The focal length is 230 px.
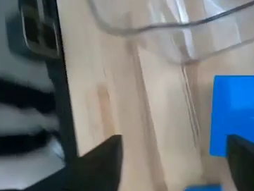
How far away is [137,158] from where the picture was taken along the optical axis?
235 mm

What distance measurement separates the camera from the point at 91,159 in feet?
0.262

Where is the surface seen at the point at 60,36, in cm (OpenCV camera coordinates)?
(-8.2, -7.4, 30.4)

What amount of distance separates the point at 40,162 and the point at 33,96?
8.5cm

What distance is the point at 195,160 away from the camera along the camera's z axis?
0.209 m

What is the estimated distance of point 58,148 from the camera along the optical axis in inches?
11.10

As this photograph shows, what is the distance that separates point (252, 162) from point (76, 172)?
2.37 inches

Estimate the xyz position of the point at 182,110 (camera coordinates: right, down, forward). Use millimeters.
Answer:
(54, 15, 221)

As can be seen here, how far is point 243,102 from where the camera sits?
0.166m

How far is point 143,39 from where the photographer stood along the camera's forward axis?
251 mm

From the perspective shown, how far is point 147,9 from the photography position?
25.3cm

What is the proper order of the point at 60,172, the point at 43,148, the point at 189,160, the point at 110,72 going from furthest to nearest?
1. the point at 43,148
2. the point at 110,72
3. the point at 189,160
4. the point at 60,172

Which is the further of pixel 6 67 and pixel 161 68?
pixel 6 67

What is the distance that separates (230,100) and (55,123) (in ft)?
0.676

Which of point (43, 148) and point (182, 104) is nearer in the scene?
point (182, 104)

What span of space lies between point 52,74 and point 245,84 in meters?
0.227

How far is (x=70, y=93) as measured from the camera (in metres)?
0.285
